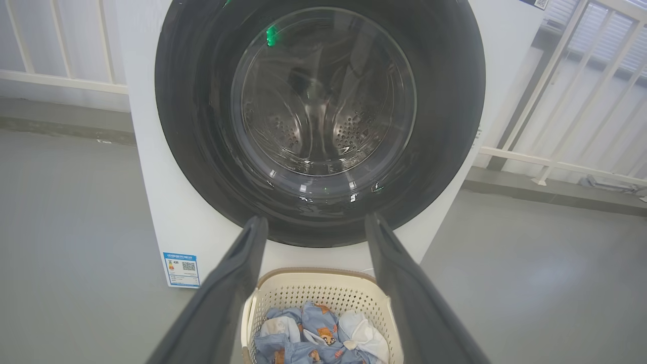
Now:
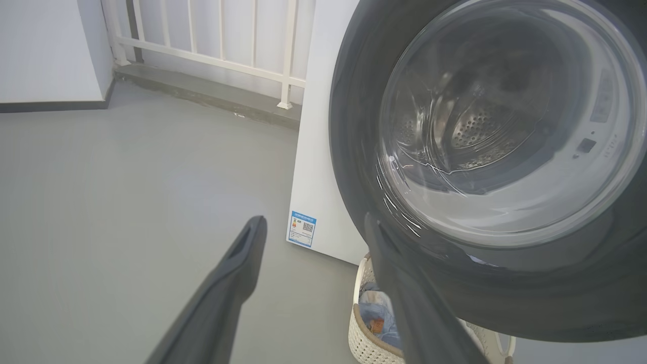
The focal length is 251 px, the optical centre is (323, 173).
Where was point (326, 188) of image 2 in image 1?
[197, 220]
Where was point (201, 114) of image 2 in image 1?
[51, 148]
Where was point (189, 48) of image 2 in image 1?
[23, 69]
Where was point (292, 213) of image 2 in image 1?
[164, 255]
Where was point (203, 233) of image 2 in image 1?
[56, 304]
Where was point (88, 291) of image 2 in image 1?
out of view
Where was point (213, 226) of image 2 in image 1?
[69, 292]
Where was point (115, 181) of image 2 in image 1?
out of view
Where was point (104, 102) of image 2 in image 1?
out of view
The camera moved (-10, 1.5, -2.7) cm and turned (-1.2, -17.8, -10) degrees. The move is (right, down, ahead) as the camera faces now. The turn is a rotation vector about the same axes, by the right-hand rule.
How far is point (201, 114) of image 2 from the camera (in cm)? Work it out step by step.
In image 1: (51, 148)
Lens distortion: too large to triangulate
Depth by eye ≈ 125.0 cm
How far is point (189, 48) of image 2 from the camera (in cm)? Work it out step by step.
In image 1: (23, 69)
Lens distortion: too large to triangulate
Depth by eye ≈ 124.2 cm
